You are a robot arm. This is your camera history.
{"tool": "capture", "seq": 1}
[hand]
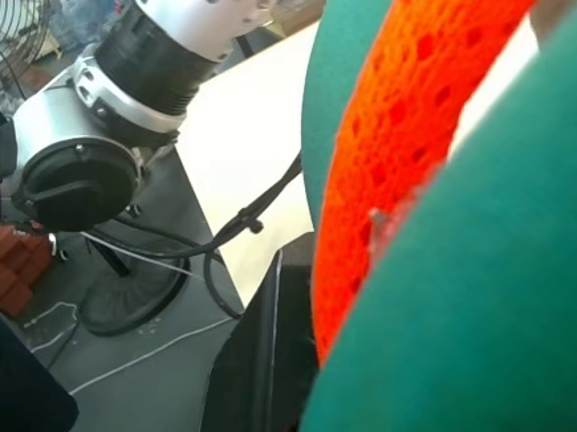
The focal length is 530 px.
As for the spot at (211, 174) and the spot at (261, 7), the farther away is the spot at (211, 174).
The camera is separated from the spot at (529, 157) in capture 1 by 4.4 cm.
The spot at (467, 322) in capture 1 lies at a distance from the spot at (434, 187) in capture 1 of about 1.3 cm.
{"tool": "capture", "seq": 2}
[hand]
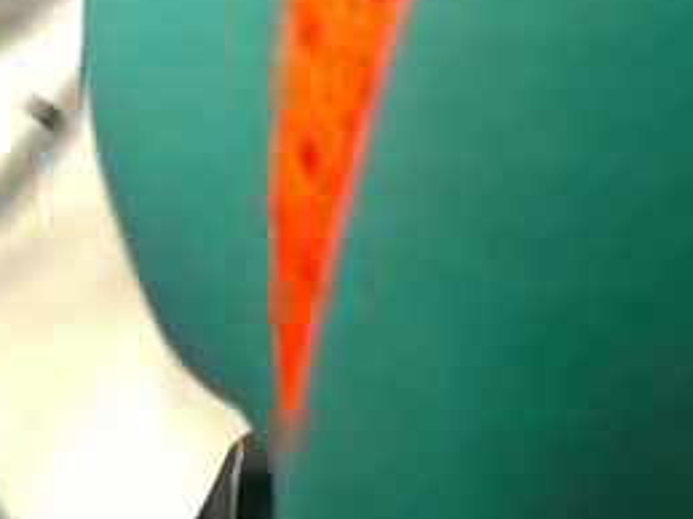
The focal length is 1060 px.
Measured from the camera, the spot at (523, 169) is 5.5 cm away.
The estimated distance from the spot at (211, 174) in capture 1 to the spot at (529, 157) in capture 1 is 48.5 cm.
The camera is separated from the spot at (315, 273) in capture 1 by 6.3 cm.
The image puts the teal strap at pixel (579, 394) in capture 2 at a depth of 5.3 cm.
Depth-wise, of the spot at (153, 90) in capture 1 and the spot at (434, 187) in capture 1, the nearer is the spot at (434, 187) in capture 1.
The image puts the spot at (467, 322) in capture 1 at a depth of 4.5 cm.
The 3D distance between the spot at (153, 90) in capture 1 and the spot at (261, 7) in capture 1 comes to 7.1 cm.
